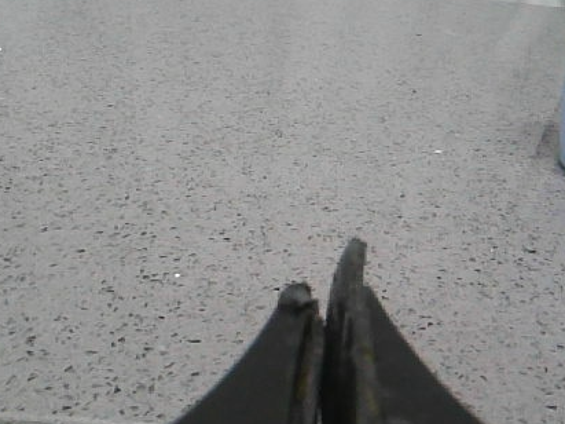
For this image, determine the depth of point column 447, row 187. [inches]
13.0
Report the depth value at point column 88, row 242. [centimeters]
26.9
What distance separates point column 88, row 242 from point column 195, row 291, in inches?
2.0
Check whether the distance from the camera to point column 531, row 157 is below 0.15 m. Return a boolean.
false
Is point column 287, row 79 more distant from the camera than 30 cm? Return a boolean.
true
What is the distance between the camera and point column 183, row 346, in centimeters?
22.2
